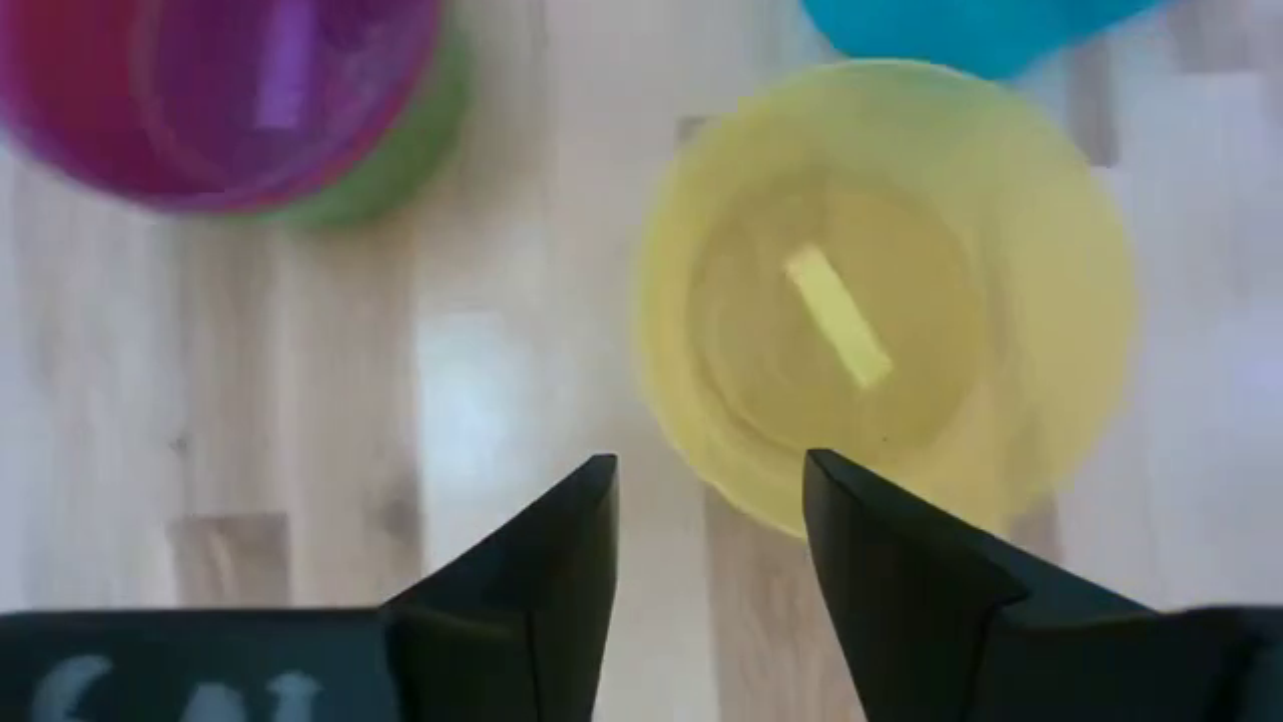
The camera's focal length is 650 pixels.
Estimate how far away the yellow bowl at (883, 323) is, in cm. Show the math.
True size ≈ 15.2 cm
Edges: (634, 298), (1135, 298)
Size in pixels = 1135 - 634 = 501 px
Distance from the camera = focal length · true size / size in pixels = 650 · 15.2 / 501 = 19.7 cm
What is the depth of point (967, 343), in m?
0.196
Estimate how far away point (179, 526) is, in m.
0.204
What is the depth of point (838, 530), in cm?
8.9
